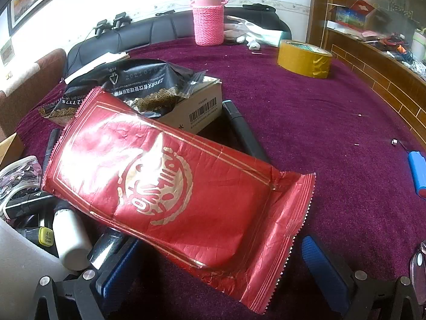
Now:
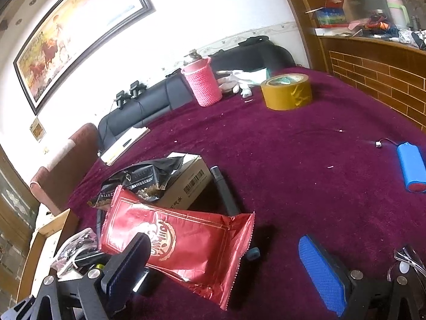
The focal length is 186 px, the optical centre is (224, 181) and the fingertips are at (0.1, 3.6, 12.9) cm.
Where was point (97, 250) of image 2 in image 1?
[39, 191]
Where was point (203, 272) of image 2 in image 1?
[232, 254]
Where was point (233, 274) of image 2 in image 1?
[281, 262]
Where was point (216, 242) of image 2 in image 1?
[257, 206]
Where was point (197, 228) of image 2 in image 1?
[234, 176]
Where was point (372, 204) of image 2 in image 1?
[394, 194]
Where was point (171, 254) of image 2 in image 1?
[180, 214]
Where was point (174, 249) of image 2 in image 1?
[186, 206]
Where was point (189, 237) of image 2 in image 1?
[218, 189]
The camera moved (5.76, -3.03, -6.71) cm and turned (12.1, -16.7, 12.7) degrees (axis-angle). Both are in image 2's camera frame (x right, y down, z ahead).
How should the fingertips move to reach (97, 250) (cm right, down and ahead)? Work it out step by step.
In image 1: (39, 191)
Lens distortion: too large to triangulate
Estimated depth ≈ 19.8 cm
Right of the camera ≈ -17.4 cm
Down from the camera ≈ 9.5 cm
Offset = (right, down, depth) - fingertips = (-17.4, 9.5, 19.8) - (0.1, 3.6, 12.9) = (-17.5, 5.9, 6.9) cm
Between the fingers? no
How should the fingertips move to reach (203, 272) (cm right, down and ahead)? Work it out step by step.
In image 1: (232, 254)
Lens distortion: noticeable, but triangulation still works here
With the camera's turn undone = (232, 254) rotated by (-12.1, 16.7, -12.7) degrees = (318, 301)
Shift in x = 318 - 203 = 115 px
Pixels from centre = 318 - 224 = 94 px
Depth = (focal length * move right - pixels from centre * move ahead) / shift = (186 * 5.76 - 94 * (-6.71)) / 115 = (1071.36 - (-630.74)) / 115 = 1702.1 / 115 = 14.8 cm
Right of the camera ≈ -1.8 cm
Down from the camera ≈ 8.0 cm
Offset = (right, down, depth) - fingertips = (-1.8, 8.0, 14.8) - (0.1, 3.6, 12.9) = (-1.9, 4.4, 1.9) cm
Between the fingers? no
